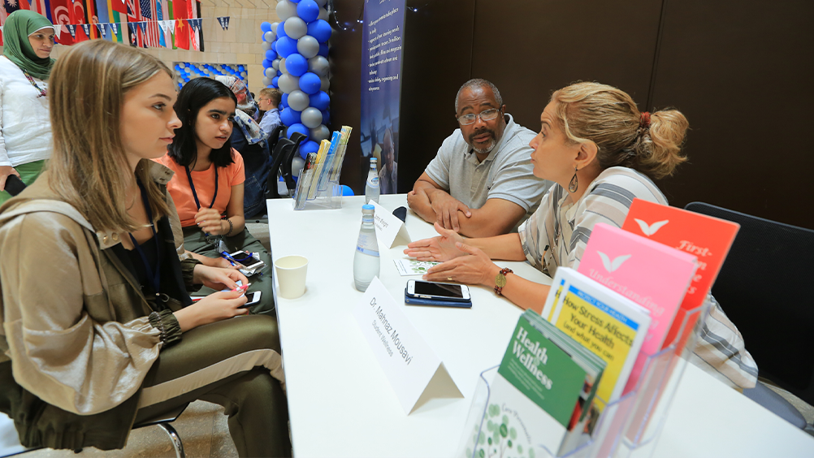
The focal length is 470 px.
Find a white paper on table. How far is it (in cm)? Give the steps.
Location: (402, 351)
Endpoints: (365, 292), (431, 398)
Apparent span = sqrt((431 - 365)**2 + (398 - 292)**2) = 125 px
True span ~ 17.3 cm
Depth = focal length * true span / apparent span = 470 * 17.3 / 125 = 65.0 cm
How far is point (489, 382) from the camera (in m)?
0.495
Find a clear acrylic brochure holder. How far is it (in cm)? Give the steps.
Location: (320, 191)
Endpoints: (294, 205), (341, 173)
Apparent span = sqrt((341 - 294)**2 + (205 - 173)**2) = 57 px
True span ~ 17.8 cm
Depth = focal length * true span / apparent span = 470 * 17.8 / 57 = 146.8 cm
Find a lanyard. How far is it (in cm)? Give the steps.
Location: (158, 247)
Endpoints: (140, 180), (156, 295)
Apparent span = sqrt((156 - 140)**2 + (295 - 180)**2) = 116 px
True span ~ 22.1 cm
Depth = focal length * true span / apparent span = 470 * 22.1 / 116 = 89.5 cm
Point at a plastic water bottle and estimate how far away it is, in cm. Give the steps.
Location: (366, 252)
Endpoints: (363, 291), (377, 187)
Apparent span = sqrt((377 - 363)**2 + (291 - 187)**2) = 105 px
True span ~ 19.3 cm
Depth = focal length * true span / apparent span = 470 * 19.3 / 105 = 86.4 cm
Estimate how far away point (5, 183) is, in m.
1.717
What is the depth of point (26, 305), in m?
0.657
